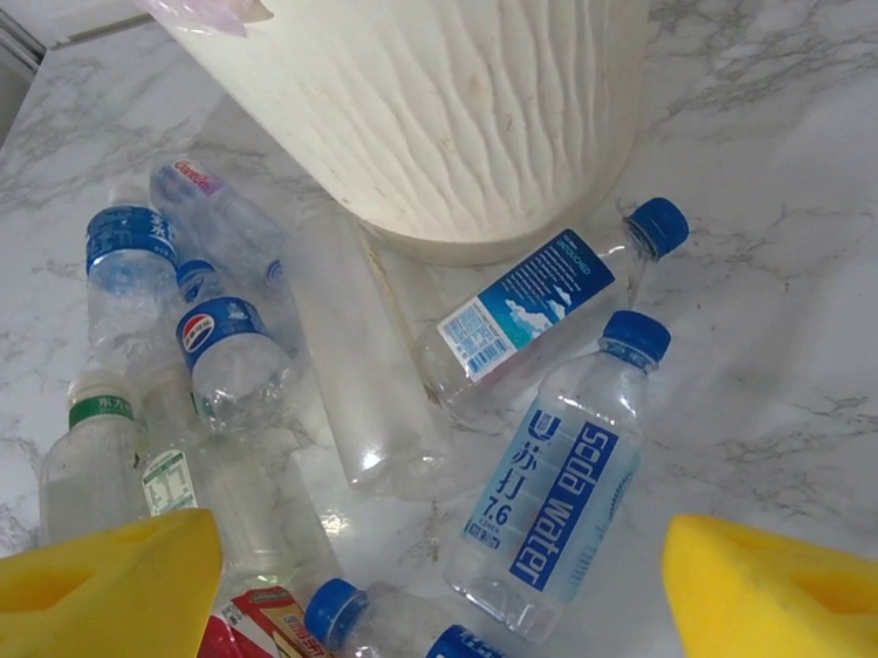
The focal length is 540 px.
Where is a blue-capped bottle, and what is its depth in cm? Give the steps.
Position in the image: (535, 531)
Edge pixels: (492, 616), (642, 316)
Apparent size = sqrt((642 - 492)^2 + (616 - 316)^2) = 335 px
Real size: about 15.8 cm
Depth = focal length * real size / apparent size = 540 * 15.8 / 335 = 25.5 cm
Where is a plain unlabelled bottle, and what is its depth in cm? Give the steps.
Position in the image: (89, 490)
Edge pixels: (42, 460), (135, 450)
Apparent size = sqrt((135 - 42)^2 + (460 - 450)^2) = 94 px
Real size: about 5.8 cm
Depth = focal length * real size / apparent size = 540 * 5.8 / 94 = 33.3 cm
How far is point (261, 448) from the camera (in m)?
0.366
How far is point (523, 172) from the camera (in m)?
0.278
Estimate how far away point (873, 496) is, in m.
0.248
